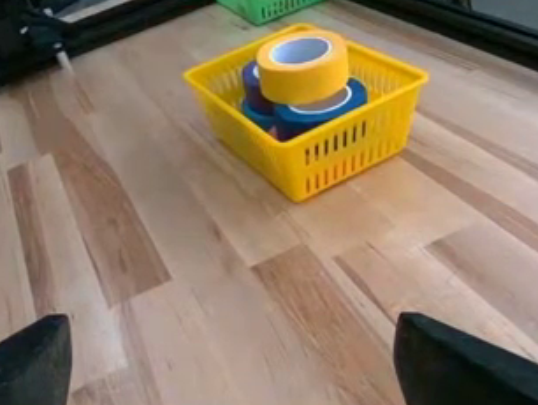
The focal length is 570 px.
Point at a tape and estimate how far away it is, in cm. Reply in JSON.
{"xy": [305, 58], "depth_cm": 38.9}
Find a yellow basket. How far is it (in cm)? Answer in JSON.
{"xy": [336, 150], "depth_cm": 35.9}
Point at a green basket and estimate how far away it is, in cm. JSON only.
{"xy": [261, 7], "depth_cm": 61.9}
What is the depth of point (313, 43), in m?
0.39
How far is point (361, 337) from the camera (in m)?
0.29
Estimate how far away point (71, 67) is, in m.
0.69
